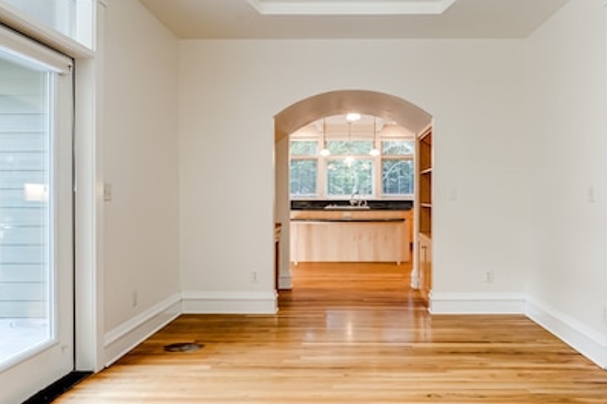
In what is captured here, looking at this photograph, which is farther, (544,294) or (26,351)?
(544,294)

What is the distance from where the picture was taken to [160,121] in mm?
4420

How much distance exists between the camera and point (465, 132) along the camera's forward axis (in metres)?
4.63

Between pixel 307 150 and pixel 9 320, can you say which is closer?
pixel 9 320

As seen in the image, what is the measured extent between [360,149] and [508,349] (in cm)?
689

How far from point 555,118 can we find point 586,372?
214 cm

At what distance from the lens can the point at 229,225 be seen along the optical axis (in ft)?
16.0

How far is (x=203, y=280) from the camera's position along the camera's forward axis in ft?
16.1

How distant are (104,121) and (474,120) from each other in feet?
11.0

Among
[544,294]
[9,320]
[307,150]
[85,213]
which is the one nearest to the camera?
[9,320]

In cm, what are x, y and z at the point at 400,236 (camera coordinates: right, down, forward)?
(182, 63, 851)

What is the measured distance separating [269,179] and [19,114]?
7.81 ft

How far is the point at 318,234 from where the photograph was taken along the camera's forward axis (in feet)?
28.5

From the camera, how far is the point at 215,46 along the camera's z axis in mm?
4853

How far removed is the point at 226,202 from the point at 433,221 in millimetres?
2122

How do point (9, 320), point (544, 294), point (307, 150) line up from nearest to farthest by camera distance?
1. point (9, 320)
2. point (544, 294)
3. point (307, 150)

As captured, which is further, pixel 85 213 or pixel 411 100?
pixel 411 100

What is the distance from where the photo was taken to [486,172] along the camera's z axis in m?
4.62

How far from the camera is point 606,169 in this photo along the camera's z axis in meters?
3.08

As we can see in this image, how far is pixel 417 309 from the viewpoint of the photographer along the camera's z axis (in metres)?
4.86

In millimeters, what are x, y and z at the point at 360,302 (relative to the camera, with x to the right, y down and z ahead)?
(668, 1139, 5279)

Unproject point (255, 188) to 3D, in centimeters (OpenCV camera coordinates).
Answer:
(-47, -13, 483)

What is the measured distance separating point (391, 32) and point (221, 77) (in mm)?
1761
